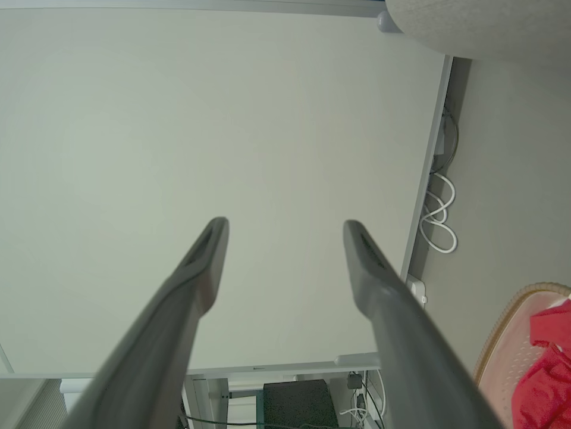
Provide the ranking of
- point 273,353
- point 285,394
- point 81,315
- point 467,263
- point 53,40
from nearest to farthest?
point 53,40 → point 467,263 → point 81,315 → point 273,353 → point 285,394

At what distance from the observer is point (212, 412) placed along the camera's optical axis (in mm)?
1112

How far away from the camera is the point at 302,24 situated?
560mm

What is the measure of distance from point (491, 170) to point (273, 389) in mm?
1909

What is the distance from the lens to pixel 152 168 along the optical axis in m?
0.644

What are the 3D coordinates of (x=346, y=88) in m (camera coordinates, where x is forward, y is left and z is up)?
(0.616, -0.130, 0.269)

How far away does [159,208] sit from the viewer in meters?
0.682

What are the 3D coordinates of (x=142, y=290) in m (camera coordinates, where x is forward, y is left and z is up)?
(0.769, 0.378, -0.200)

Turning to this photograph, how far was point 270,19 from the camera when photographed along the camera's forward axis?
21.71 inches

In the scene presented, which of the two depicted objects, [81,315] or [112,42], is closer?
[112,42]

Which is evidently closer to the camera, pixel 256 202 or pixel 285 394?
pixel 256 202

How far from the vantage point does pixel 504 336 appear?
0.400 metres

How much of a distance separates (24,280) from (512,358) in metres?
1.049

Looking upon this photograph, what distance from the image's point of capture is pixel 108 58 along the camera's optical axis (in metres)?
0.551

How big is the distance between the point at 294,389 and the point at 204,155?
1.879 meters

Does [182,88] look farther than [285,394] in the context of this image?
No

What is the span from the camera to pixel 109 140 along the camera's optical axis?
0.611m

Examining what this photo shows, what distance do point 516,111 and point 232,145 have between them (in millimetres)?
566

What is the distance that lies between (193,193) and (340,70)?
42.2cm

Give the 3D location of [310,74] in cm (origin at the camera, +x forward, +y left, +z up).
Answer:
(59.8, -5.2, 29.0)

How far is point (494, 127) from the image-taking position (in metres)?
0.584

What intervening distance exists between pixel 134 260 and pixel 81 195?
0.643 ft

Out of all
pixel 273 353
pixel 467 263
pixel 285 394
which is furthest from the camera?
pixel 285 394
